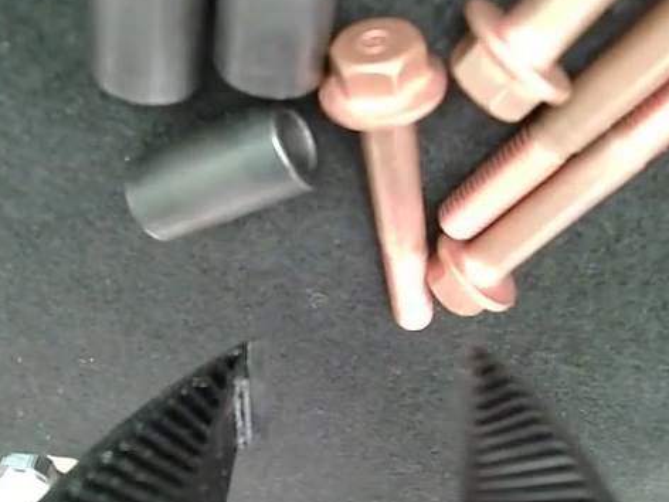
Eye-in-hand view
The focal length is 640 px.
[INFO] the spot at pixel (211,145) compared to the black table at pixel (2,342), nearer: spot at pixel (211,145)
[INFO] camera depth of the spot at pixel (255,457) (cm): 22.9
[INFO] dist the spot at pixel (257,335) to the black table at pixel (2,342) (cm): 8.6
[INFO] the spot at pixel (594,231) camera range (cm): 14.4
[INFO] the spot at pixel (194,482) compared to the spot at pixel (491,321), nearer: spot at pixel (194,482)
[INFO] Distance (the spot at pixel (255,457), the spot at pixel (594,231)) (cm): 14.4
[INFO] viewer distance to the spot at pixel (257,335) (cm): 17.4
